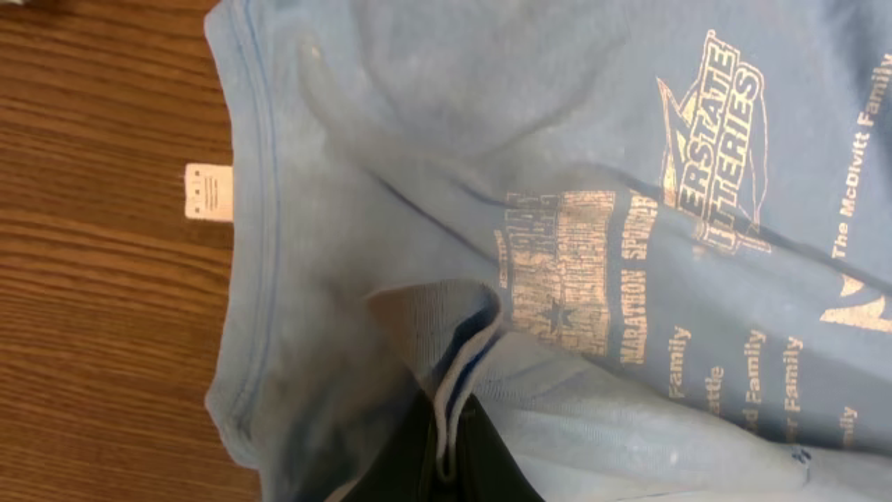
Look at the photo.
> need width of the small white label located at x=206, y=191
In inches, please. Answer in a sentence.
The small white label located at x=206, y=191 measures 0.9in across.
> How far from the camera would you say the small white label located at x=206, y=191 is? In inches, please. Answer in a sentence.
The small white label located at x=206, y=191 appears at a camera distance of 8.5in.
